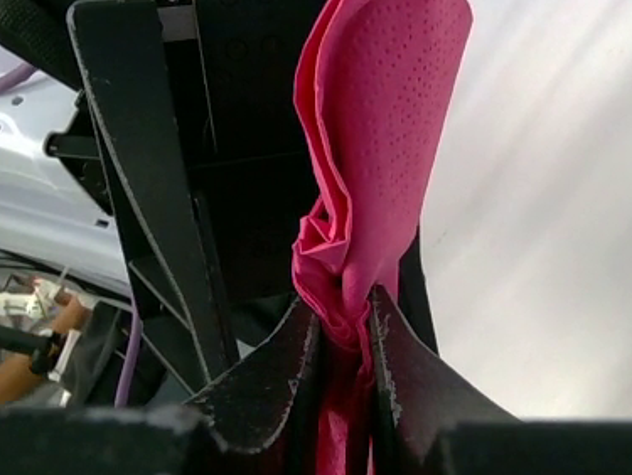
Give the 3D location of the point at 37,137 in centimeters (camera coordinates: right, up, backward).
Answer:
(-14.1, 5.1, -34.2)

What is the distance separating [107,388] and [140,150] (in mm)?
824

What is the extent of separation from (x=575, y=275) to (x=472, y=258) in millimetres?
96

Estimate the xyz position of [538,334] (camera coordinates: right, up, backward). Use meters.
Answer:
(0.123, -0.053, -0.358)

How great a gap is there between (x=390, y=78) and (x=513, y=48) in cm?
41.9

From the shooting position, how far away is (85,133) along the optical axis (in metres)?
0.334

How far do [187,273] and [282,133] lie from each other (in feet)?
0.187

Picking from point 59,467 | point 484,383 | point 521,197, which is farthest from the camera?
point 521,197

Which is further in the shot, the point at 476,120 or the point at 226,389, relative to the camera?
the point at 476,120

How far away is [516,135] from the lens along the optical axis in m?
0.453

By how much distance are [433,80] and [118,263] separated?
0.366 meters

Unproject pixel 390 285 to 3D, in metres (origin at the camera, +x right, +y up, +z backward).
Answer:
(0.017, -0.011, -0.149)

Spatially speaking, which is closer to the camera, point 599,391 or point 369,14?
point 369,14

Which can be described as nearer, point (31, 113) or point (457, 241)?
point (31, 113)

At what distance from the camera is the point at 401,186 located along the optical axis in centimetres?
13.9

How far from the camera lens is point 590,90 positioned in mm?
403

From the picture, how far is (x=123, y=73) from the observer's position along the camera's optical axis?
0.165m

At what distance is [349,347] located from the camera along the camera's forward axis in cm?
12.9

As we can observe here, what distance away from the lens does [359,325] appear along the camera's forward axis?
130mm

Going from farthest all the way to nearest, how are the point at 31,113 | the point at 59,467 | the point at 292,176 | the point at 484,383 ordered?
the point at 484,383 > the point at 31,113 > the point at 292,176 > the point at 59,467

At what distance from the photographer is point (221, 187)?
0.638ft

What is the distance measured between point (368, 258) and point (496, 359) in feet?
0.889

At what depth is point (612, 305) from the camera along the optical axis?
12.63 inches
